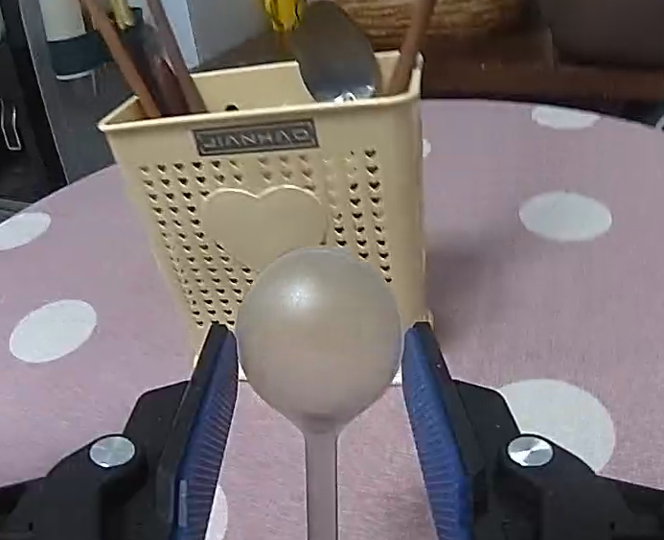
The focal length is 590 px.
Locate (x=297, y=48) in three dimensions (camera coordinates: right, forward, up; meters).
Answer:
(-0.016, 0.266, 0.105)

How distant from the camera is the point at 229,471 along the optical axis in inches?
10.65

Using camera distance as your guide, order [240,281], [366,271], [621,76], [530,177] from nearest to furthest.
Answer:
[366,271]
[240,281]
[530,177]
[621,76]

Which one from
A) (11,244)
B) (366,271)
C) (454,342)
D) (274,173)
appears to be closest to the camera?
(366,271)

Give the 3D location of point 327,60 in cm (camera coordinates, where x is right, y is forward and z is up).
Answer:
(-0.2, 26.7, 9.8)

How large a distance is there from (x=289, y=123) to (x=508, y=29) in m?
0.733

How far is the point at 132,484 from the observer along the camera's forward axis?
79mm

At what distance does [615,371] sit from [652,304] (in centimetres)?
6.4

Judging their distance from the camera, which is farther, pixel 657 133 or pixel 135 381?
pixel 657 133

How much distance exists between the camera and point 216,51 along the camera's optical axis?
1035 millimetres

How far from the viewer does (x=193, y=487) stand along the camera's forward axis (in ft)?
0.273

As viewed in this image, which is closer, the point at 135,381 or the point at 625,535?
the point at 625,535

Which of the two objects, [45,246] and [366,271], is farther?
[45,246]

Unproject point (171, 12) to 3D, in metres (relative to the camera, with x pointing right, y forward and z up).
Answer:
(-0.290, 0.960, 0.456)

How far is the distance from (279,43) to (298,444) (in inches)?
35.58

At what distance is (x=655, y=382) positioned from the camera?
0.877 feet

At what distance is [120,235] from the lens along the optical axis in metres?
0.486

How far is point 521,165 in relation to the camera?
48.5cm

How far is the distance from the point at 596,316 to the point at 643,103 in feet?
1.674

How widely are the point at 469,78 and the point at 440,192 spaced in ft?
1.175

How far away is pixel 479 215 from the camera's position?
16.86 inches

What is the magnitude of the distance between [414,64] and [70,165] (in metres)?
0.880

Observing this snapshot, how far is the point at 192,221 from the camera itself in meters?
0.265
